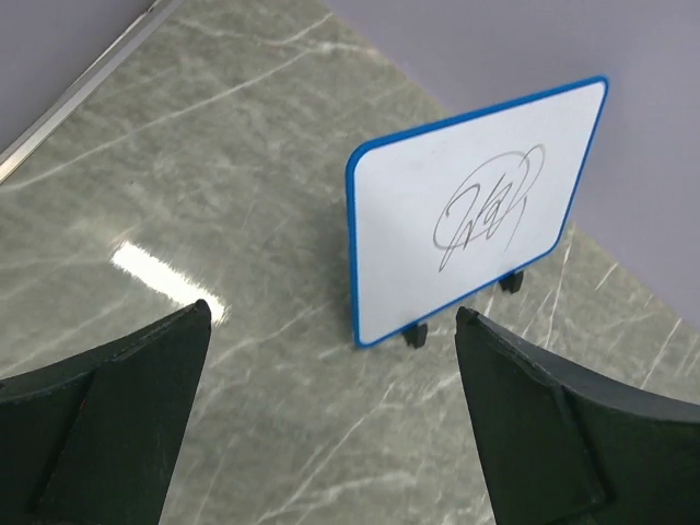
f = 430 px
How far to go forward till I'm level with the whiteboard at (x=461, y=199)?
20.8 cm

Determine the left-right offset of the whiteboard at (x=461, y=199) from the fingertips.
Right 10.3 cm

